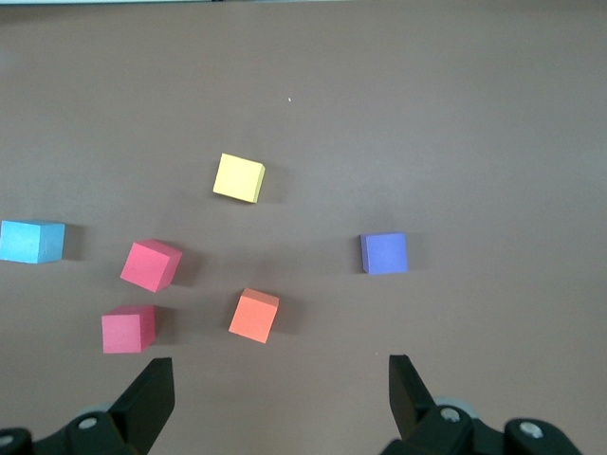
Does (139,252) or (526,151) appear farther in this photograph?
(526,151)

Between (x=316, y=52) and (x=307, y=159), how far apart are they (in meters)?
0.18

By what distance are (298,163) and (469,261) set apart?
1.096 ft

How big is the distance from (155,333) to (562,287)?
70.1 cm

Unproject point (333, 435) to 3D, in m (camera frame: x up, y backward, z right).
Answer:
(-0.359, -0.633, 0.048)

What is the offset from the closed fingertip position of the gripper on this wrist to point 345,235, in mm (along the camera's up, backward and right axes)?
(49, -455, 78)

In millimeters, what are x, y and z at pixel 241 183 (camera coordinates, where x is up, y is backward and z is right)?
(69, -554, -97)

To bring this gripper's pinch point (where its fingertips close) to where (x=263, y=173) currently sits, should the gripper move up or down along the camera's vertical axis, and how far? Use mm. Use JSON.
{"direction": "up", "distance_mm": 150}

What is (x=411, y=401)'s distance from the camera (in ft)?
0.38

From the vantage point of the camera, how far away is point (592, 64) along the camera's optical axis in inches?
23.80

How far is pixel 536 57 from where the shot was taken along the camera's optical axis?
60.5 centimetres

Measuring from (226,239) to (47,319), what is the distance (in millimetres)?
336

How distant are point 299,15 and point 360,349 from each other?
0.57 metres

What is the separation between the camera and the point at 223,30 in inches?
23.75

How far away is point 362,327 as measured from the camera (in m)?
0.63

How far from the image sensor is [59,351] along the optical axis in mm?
623

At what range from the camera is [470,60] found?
1.985ft

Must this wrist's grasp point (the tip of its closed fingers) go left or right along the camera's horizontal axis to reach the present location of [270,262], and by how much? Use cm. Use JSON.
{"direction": "left", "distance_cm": 4.8}

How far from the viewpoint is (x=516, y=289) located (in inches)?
24.51

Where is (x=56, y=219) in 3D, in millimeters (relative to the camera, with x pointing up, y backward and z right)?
(16, -616, -423)

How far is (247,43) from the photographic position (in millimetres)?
604

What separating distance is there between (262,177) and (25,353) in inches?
19.89

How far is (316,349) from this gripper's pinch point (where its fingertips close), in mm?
487

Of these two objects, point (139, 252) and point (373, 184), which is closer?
point (139, 252)
